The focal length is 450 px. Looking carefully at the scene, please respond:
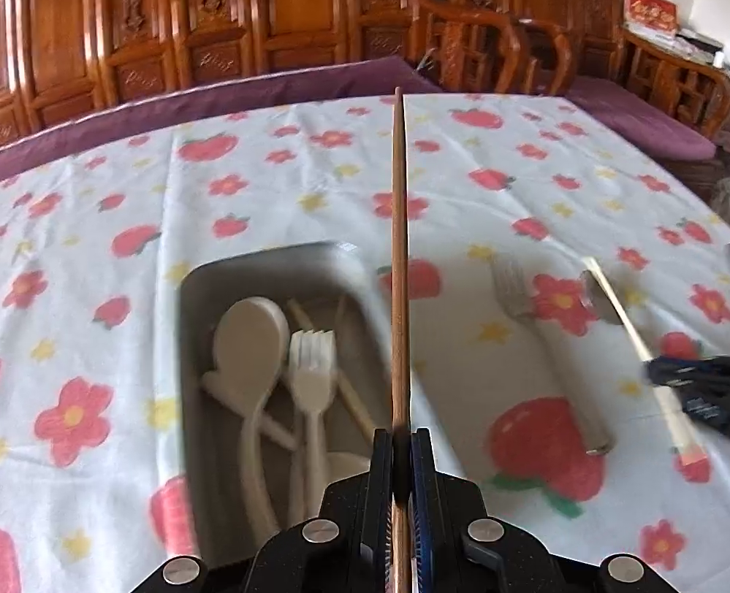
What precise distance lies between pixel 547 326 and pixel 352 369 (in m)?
0.15

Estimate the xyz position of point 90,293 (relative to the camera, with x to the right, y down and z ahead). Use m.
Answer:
(-0.241, -0.007, 0.343)

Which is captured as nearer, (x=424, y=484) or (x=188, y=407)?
(x=424, y=484)

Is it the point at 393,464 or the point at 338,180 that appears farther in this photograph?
the point at 338,180

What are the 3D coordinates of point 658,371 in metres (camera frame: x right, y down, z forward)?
(0.205, 0.049, 0.263)

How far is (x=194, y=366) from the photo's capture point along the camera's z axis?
0.26m

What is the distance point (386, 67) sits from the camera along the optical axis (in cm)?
112.7

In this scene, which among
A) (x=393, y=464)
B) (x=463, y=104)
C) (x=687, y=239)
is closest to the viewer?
(x=393, y=464)

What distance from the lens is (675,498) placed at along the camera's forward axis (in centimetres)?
21.6

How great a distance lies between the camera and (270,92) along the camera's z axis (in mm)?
988

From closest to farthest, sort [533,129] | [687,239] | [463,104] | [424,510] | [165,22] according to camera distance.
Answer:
[424,510] → [687,239] → [533,129] → [463,104] → [165,22]

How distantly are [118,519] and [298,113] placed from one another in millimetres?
559

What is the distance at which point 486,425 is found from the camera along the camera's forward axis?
0.26 m

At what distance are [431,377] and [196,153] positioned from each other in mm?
419

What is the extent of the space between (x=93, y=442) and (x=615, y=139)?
2.555 ft

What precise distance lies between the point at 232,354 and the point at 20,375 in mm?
195

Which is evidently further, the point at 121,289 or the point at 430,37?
the point at 430,37

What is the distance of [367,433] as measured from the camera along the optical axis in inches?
9.93

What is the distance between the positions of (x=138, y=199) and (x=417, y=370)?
0.36 m

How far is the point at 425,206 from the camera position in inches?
17.09

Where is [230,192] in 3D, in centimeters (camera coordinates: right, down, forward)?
(-14.2, -11.0, 45.1)

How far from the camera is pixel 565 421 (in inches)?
10.35

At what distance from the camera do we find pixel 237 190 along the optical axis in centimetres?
45.4
